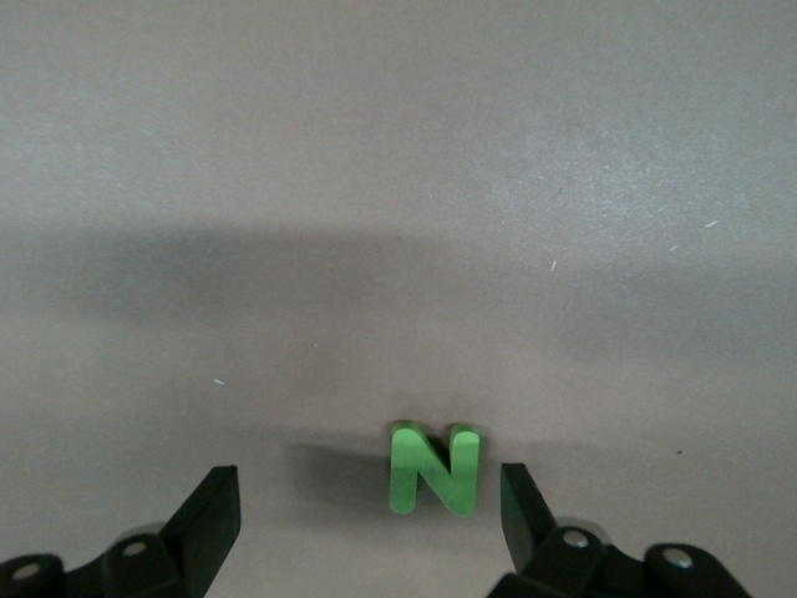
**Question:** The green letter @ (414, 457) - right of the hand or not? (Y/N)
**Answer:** Y

